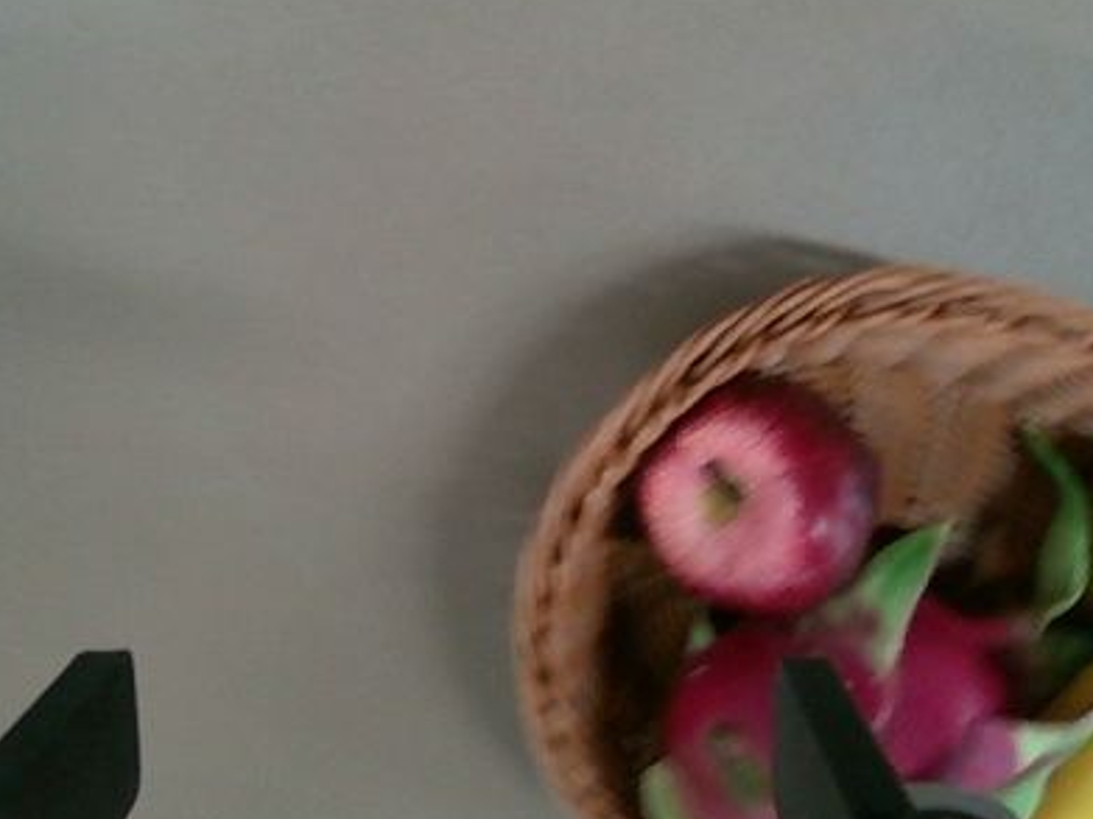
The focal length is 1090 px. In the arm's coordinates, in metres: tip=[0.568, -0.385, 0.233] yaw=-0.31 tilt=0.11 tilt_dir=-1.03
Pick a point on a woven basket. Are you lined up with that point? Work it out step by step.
Woven basket: at (935, 359)
Going straight down, the gripper lands at: (443, 379)
Gap right in the picture: about 0.173 m
Gap up in the picture: about 0.006 m
Picture right, in the arm's axes = (cos(yaw), sin(yaw)) = (cos(-0.31), sin(-0.31)) = (0.952, -0.305)
Picture up, in the arm's axes = (-sin(yaw), cos(yaw)) = (0.305, 0.952)
Move = gap right * picture right + gap up * picture up = 0.173 * (0.952, -0.305) + 0.006 * (0.305, 0.952) = (0.167, -0.047) m
Target = tip + move = (0.568, -0.385) + (0.167, -0.047) = (0.735, -0.432) m
Length of the move = sqrt(0.167^2 + (-0.047)^2) = 0.173 m
Lined up (within 0.02 m)? 0.173 >= 0.02, so no
